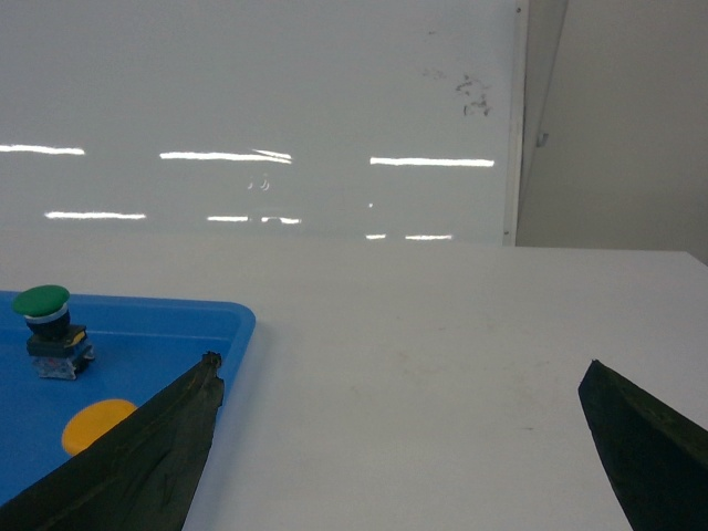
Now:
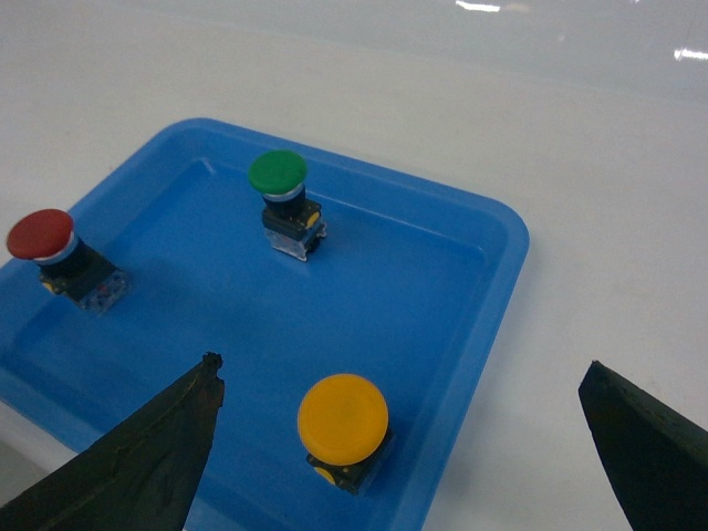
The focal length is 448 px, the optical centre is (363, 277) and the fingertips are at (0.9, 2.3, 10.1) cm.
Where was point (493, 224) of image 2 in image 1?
[230, 317]
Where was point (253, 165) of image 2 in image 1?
[16, 297]
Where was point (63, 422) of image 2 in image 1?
out of view
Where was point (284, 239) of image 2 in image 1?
[51, 361]
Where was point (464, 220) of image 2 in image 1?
[209, 321]
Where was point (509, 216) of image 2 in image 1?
[241, 309]
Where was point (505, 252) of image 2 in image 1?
[238, 330]
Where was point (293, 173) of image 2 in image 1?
[56, 296]
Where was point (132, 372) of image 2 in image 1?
out of view
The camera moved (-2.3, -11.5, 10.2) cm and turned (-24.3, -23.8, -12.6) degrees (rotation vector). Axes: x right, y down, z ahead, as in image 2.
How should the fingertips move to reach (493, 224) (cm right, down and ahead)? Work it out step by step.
Same point in image 1: (230, 317)
Lens distortion: small
Without the rotation = (230, 317) rotated by (24.3, 23.8, 12.6) degrees = (436, 111)
Disparity in y = 111 - 224 = -113 px
Pixels from centre = 111 - 277 = -166 px
Depth = (focal length * move down - pixels from centre * move ahead) / disparity = (448 * (-11.5) - (-166) * 10.2) / (-113) = (-5152 - (-1693.2)) / (-113) = -3458.8 / (-113) = 30.6 cm
Right of the camera = (x - centre x) * depth / focal length = (493 - 363) * 30.6 / 448 = 8.9 cm
Down from the camera = (y - centre y) * depth / focal length = (224 - 277) * 30.6 / 448 = -3.6 cm
From the fingertips = (right, down, depth) - fingertips = (8.9, -3.6, 30.6) - (0.9, 2.3, 10.1) = (8.0, -5.9, 20.5) cm
Between the fingers? no
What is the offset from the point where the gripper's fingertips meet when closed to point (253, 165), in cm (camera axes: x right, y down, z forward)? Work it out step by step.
Same point in image 1: (16, 297)
Lens distortion: small
Without the rotation = (16, 297) rotated by (24.3, 23.8, 12.6) degrees = (257, 61)
Disparity in y = 61 - 165 = -104 px
Pixels from centre = 61 - 277 = -216 px
Depth = (focal length * move down - pixels from centre * move ahead) / disparity = (448 * (-11.5) - (-216) * 10.2) / (-104) = (-5152 - (-2203.2)) / (-104) = -2948.8 / (-104) = 28.4 cm
Right of the camera = (x - centre x) * depth / focal length = (253 - 363) * 28.4 / 448 = -7.0 cm
Down from the camera = (y - centre y) * depth / focal length = (165 - 277) * 28.4 / 448 = -7.1 cm
From the fingertips = (right, down, depth) - fingertips = (-7.0, -7.1, 28.4) - (0.9, 2.3, 10.1) = (-7.9, -9.4, 18.3) cm
Between the fingers? no
